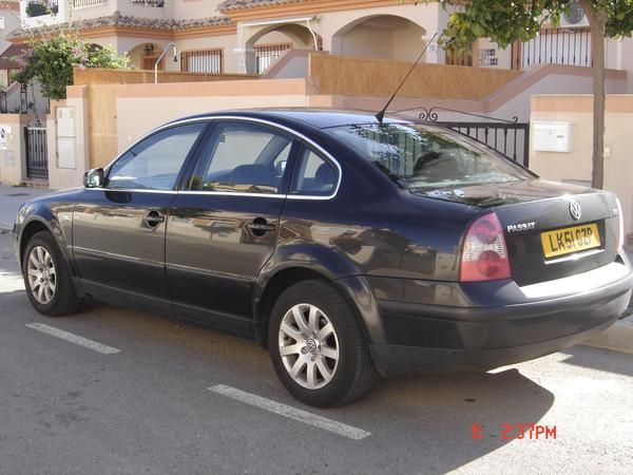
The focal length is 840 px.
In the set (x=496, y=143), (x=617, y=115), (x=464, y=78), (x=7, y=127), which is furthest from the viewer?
(x=7, y=127)

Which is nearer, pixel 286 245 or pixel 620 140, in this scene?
pixel 286 245

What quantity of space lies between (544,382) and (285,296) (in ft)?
5.78

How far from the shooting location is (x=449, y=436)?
4406 millimetres

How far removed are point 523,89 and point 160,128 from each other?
34.6 feet

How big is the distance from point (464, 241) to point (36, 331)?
3758mm

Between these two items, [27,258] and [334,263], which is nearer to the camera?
[334,263]

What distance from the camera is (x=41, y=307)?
687 cm

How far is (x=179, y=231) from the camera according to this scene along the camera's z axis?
5434mm

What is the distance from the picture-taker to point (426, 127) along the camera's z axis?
5633mm

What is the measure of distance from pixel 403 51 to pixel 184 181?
16981mm

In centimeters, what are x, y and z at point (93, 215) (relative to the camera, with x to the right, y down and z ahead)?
(-165, -16, 619)

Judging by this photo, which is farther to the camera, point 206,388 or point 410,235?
point 206,388

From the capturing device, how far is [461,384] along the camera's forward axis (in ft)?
17.0

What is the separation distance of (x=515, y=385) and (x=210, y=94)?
9.02m

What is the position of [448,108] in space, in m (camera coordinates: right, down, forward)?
(2.26, -2.21, 14.29)

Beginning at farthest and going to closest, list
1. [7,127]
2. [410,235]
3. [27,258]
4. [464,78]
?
[7,127] → [464,78] → [27,258] → [410,235]

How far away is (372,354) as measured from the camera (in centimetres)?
445

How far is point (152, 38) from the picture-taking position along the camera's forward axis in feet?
85.6

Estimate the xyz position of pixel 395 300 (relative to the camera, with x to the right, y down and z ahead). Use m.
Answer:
(0.41, 0.32, 4.32)

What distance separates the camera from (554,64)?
15586 millimetres

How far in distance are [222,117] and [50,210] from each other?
194 centimetres

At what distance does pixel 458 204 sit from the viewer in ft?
14.2
